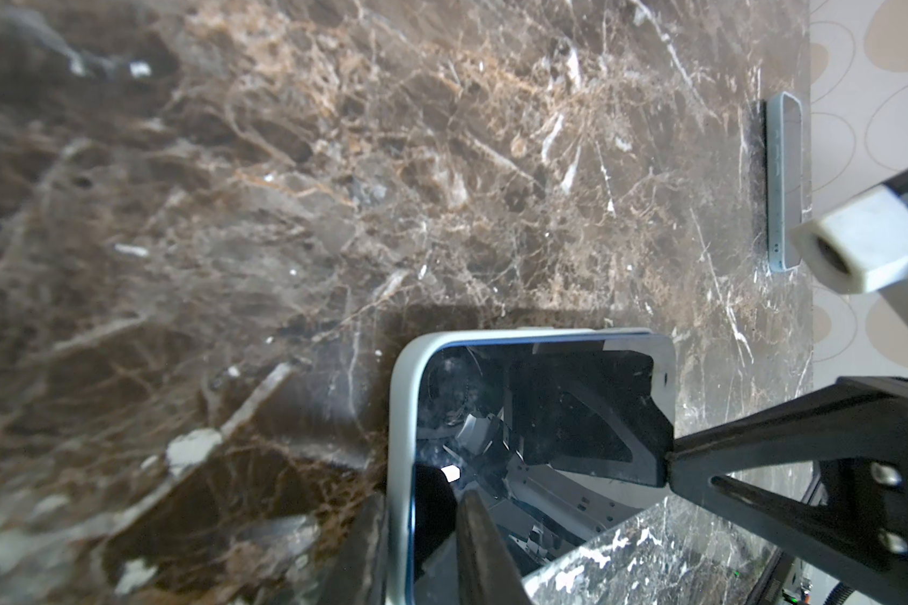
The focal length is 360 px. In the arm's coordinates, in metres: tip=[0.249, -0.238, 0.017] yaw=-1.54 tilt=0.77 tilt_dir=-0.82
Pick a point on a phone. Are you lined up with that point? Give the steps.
Phone: pixel (534, 415)
Spot straight below the gripper: (418, 517)
Error right in the picture ≈ 0.045 m
Error up in the picture ≈ 0.019 m
Picture right, in the arm's axes = (cos(yaw), sin(yaw)) = (cos(-1.54), sin(-1.54)) = (0.031, -1.000)
Picture up, in the arm's axes = (-sin(yaw), cos(yaw)) = (1.000, 0.031)
Move = error right × picture right + error up × picture up = 0.045 × (0.031, -1.000) + 0.019 × (1.000, 0.031) = (0.020, -0.044) m
New position = tip + move = (0.249, -0.238) + (0.020, -0.044) = (0.269, -0.282) m
Length of the move = √(0.020² + (-0.044)²) = 0.048 m
Lined up (within 0.02 m)? 0.048 ≥ 0.02, so no
